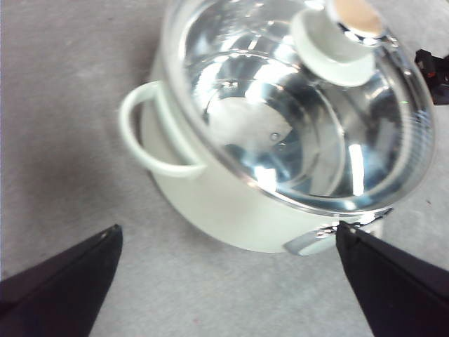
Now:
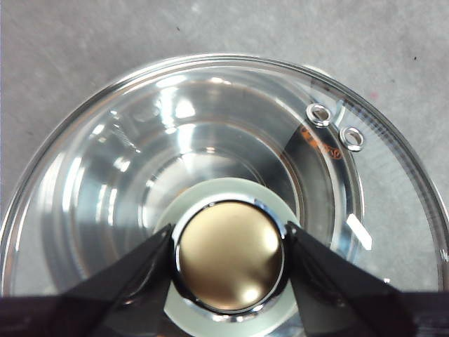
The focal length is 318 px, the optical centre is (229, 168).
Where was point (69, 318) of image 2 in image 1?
on the gripper
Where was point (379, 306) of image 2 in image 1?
on the gripper
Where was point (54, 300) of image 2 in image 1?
on the gripper
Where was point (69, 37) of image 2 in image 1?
out of view
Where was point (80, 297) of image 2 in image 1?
on the gripper
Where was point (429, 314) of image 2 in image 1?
on the gripper
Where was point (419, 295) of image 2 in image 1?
on the gripper
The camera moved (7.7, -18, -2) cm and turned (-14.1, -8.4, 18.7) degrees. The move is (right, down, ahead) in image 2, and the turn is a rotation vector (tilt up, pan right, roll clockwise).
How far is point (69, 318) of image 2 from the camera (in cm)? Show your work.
Match in image 1: it moves with the camera, so can't triangulate
Depth ≈ 8.3 cm
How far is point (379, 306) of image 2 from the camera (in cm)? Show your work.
Match in image 1: it moves with the camera, so can't triangulate
Depth ≈ 8.8 cm
